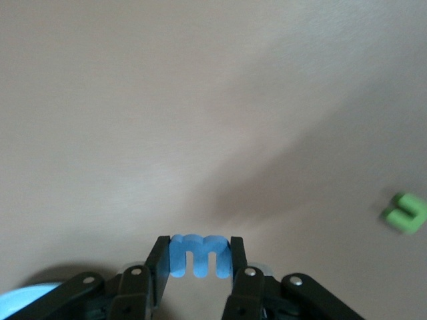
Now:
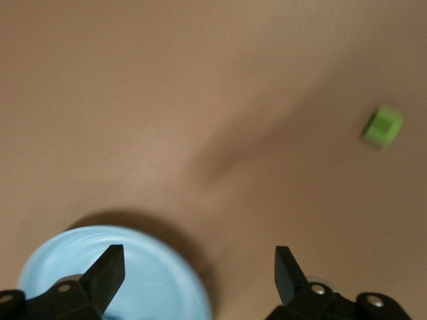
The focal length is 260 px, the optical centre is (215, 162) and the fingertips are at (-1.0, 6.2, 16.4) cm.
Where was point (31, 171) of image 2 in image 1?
out of view
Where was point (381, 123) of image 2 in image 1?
[405, 209]
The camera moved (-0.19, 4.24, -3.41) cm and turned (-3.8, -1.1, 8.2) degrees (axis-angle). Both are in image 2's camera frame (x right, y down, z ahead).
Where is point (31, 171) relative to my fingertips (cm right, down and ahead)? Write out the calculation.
In image 1: out of view, so can't triangulate
Depth by eye ≈ 26.5 cm
Right of the camera ≈ -19.1 cm
Down from the camera ≈ 0.9 cm
Offset = (right, down, depth) − fingertips = (-19.1, 0.9, 26.5) − (-1.0, 6.2, 16.4) = (-18.1, -5.3, 10.1) cm
Between the fingers? no
